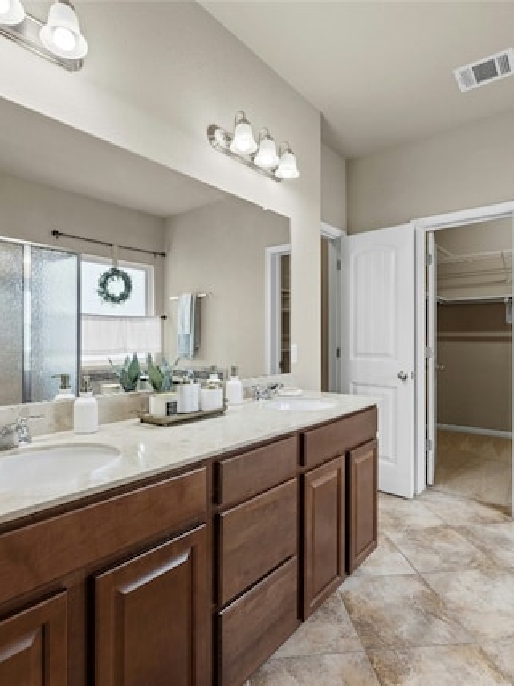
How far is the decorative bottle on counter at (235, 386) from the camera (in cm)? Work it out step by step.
Edges: (234, 365), (234, 405)
Physical span ≈ 19.2 cm
Span in the image = 405 − 365 = 40 px
Focal length ≈ 420 px
Depth = focal length × physical span ÷ span in the image = 420 × 19.2 ÷ 40 = 201.6 cm
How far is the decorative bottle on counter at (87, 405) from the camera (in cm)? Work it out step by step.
Edges: (85, 376), (85, 433)
Physical span ≈ 19.7 cm
Span in the image = 433 − 376 = 57 px
Depth = focal length × physical span ÷ span in the image = 420 × 19.7 ÷ 57 = 145.2 cm
